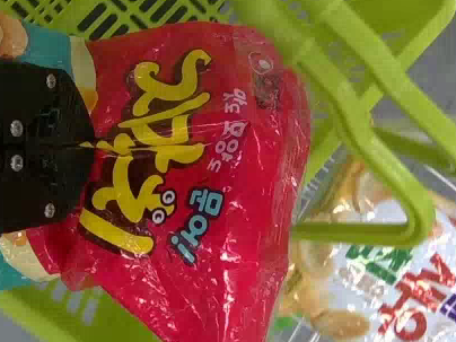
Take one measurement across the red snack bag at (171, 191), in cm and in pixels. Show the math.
True size ≈ 14.0 cm
Opposite edges: (139, 320), (214, 22)
Size in the image = sqrt((214 - 139)^2 + (320 - 22)^2) = 307 px
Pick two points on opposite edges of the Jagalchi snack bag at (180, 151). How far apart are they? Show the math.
True size ≈ 13.9 cm
Opposite edges: (139, 319), (213, 22)
Size in the image = sqrt((213 - 139)^2 + (319 - 22)^2) = 306 px
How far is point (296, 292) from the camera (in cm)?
35.1
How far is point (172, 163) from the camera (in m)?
0.182
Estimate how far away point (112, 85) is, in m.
0.221
